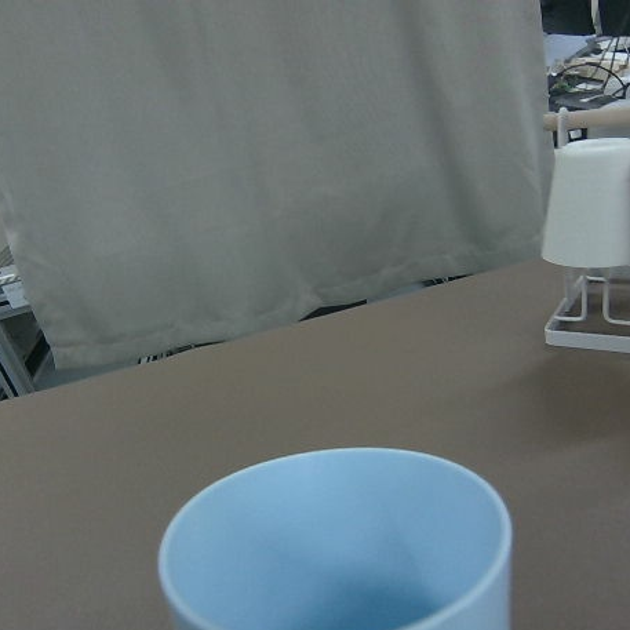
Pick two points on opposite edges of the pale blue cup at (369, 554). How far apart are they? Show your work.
True size ≈ 8.5 cm
Opposite edges: (160, 554), (509, 554)
Size in the image = 509 − 160 = 349 px
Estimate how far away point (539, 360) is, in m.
0.527
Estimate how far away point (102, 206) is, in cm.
119.3
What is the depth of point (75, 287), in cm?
125.6
